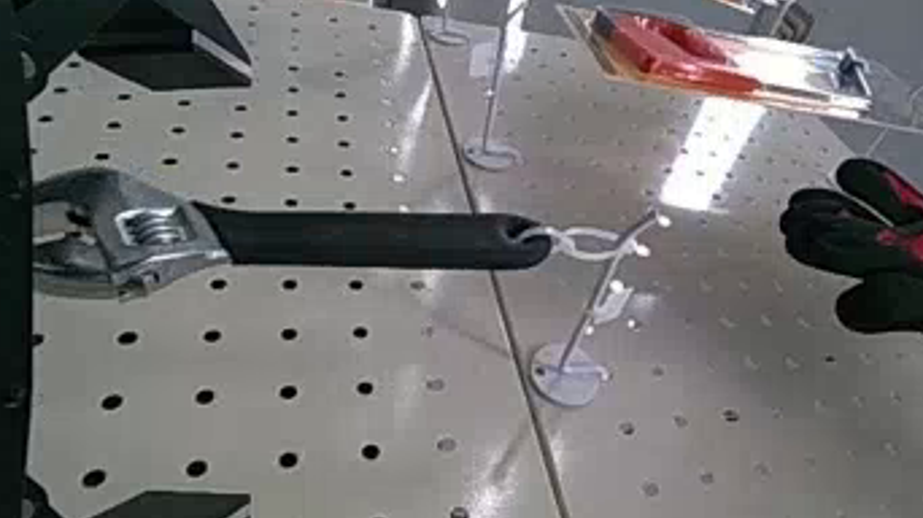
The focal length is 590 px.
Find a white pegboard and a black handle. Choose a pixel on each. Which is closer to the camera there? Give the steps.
White pegboard: at (309, 389), depth ≈ 22.9 cm
Black handle: at (379, 241), depth ≈ 16.6 cm
Comparison: 16.6 < 22.9
Answer: black handle
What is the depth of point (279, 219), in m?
0.161
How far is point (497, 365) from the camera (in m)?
0.264
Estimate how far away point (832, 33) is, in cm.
166.5
